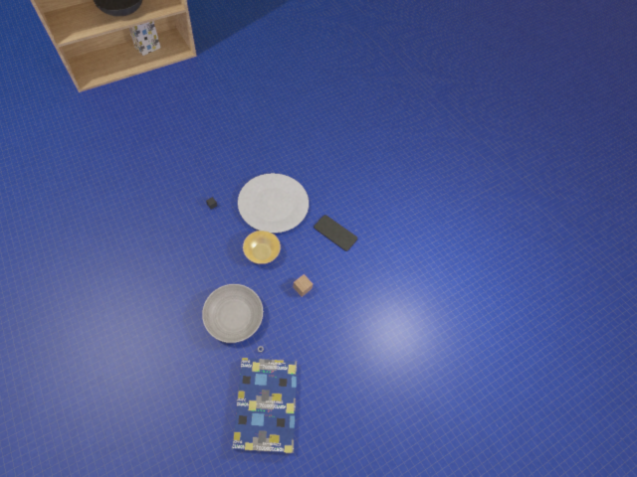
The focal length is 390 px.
Distance, the bowl at pixel [261, 246] to the book at pixel [266, 405]? Give it in meters.
0.5 m
Which sits closer to the camera, the book at pixel [266, 405] or the phone at pixel [335, 233], in this frame?
the book
What's the camera depth reading for point [90, 177]? Give it in meters.
1.4 m
Point [224, 147] or point [368, 345], which one's closer?
point [368, 345]
Give the depth of the bowl at pixel [261, 246] relative to the camera. Give it in meters.
1.3 m
Report the point-to-point distance between the phone at pixel [335, 233] and point [324, 121]. Give it in meters.
0.5 m
Compared with point [220, 254], is point [244, 405] closer to the camera? (yes/no)
yes
How far back from the lens is point [263, 225]? Give it in meters.
1.3 m
